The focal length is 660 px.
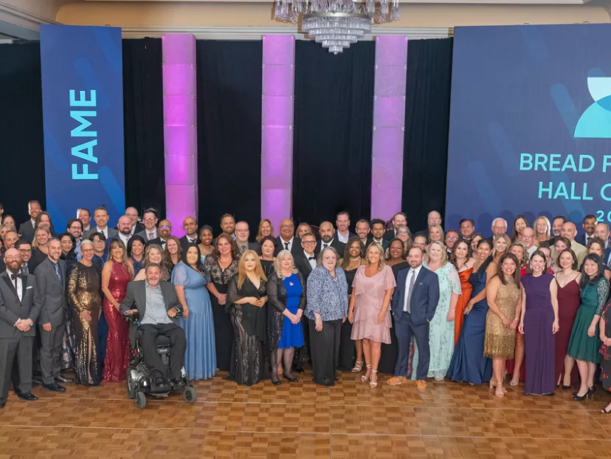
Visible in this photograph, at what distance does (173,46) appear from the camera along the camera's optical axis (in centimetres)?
979

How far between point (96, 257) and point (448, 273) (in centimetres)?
338

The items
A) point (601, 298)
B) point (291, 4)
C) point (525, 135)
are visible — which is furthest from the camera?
point (525, 135)

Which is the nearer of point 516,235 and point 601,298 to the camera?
point 601,298

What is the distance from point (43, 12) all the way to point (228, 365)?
641cm

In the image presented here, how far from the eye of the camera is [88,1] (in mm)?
10332

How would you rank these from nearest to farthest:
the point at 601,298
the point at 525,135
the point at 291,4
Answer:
the point at 601,298 → the point at 291,4 → the point at 525,135

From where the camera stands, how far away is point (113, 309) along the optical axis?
6198 millimetres

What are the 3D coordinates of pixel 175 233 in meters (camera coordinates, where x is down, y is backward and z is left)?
(0.07, -10.06, 1.98)

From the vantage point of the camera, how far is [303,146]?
10298 mm

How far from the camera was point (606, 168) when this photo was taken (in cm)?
892

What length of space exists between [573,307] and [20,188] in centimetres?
844

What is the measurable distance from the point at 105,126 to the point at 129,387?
4.78 metres

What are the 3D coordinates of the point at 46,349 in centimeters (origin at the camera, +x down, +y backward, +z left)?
(111, -609, 238)

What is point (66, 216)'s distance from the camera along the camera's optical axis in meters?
9.47

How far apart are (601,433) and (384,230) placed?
124 inches

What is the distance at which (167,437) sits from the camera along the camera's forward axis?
17.3 ft

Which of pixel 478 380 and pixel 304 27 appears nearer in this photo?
pixel 478 380

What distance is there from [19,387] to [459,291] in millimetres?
4136

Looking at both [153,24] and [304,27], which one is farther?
[153,24]

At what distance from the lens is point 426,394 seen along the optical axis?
618 cm

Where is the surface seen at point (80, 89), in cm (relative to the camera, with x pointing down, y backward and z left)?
(-198, -938, 319)

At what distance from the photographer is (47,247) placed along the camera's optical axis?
6.43m
